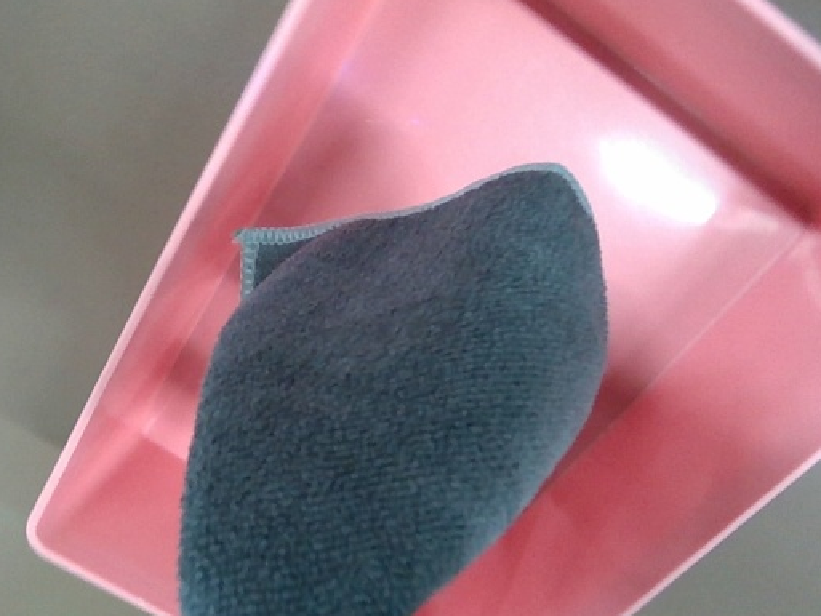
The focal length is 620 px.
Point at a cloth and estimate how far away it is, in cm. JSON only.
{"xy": [391, 456], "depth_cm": 11.9}
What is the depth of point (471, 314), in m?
0.14
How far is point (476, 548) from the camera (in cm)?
11.5
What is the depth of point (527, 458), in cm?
12.4
